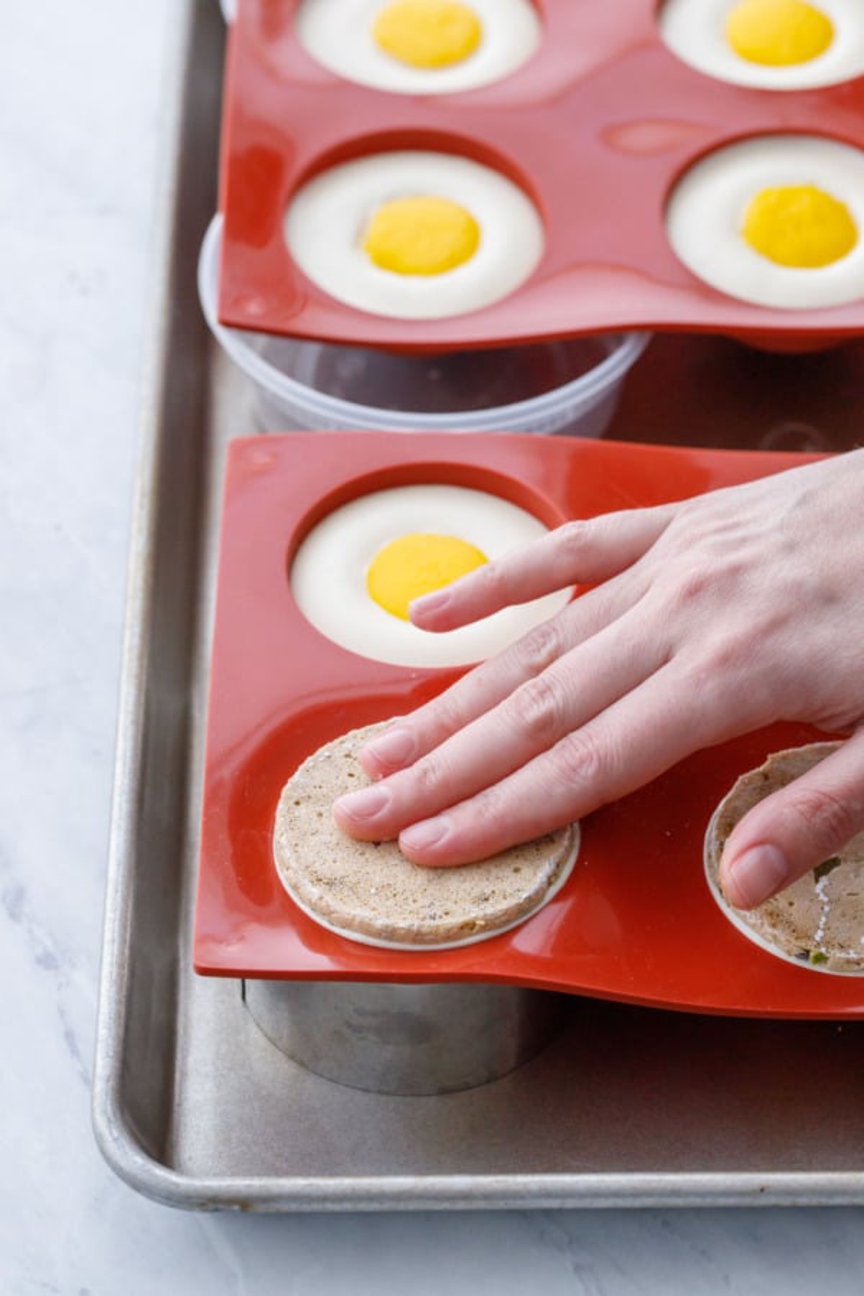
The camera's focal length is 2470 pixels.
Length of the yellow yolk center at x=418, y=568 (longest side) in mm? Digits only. 28
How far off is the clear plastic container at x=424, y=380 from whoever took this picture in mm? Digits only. 705
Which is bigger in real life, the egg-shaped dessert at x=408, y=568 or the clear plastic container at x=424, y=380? clear plastic container
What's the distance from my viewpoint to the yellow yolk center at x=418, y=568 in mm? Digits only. 604
